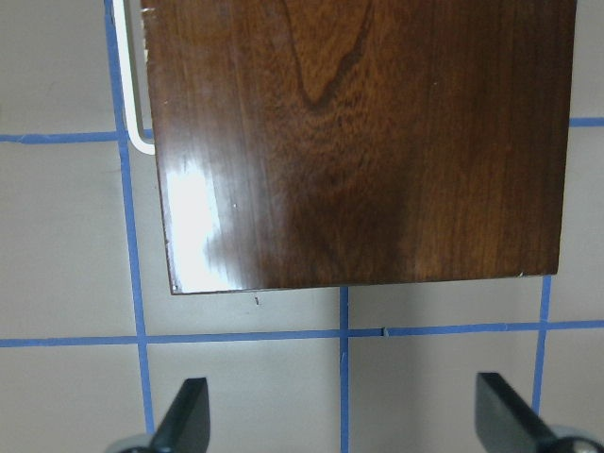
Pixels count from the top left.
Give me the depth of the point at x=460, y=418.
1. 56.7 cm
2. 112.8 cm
1.
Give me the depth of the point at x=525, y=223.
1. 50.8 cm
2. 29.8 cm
2.
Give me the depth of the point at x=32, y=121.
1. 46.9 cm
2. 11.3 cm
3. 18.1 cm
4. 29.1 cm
1.
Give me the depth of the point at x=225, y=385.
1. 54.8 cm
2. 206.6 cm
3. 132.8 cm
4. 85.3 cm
1.
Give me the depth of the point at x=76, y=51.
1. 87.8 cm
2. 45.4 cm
2.
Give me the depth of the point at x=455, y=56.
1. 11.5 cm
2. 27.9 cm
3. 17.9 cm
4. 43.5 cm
2.
